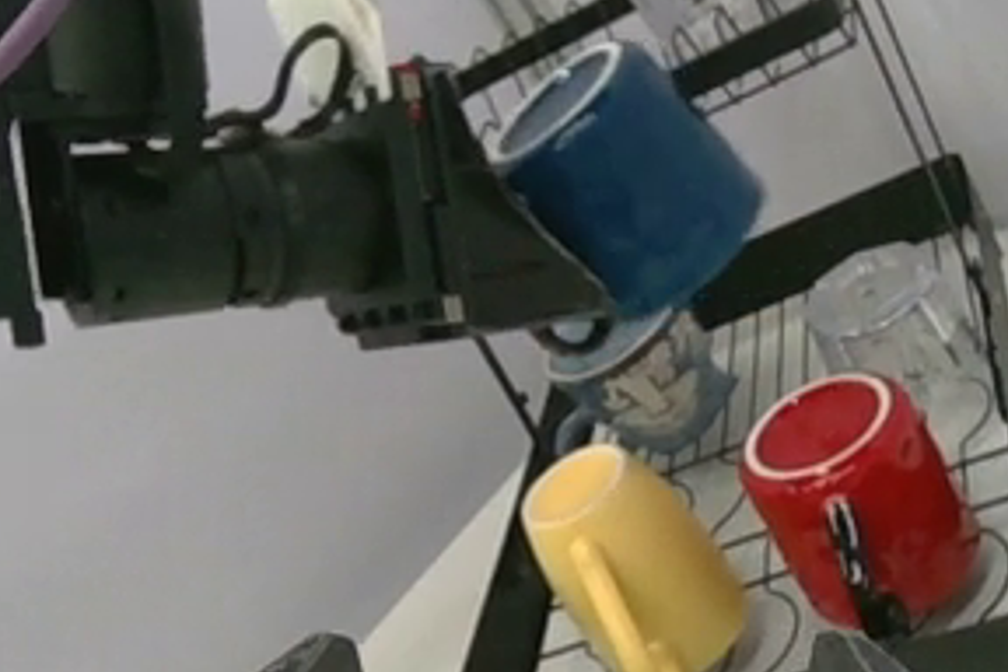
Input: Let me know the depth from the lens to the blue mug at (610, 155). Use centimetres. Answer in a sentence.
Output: The range from the camera to the blue mug at (610, 155) is 53.1 cm.
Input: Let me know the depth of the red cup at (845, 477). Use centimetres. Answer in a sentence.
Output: The range from the camera to the red cup at (845, 477) is 57.5 cm.
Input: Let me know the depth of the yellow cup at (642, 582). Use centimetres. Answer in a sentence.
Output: The range from the camera to the yellow cup at (642, 582) is 62.8 cm.
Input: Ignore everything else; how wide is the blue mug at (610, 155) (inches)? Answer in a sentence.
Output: The blue mug at (610, 155) measures 4.1 in across.
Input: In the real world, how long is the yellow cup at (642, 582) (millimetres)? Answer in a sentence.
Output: Measured end to end, the yellow cup at (642, 582) is approximately 118 mm.
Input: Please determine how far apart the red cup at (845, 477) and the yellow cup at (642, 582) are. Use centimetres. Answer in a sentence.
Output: The estimated distance from the yellow cup at (642, 582) to the red cup at (845, 477) is 11.0 cm.
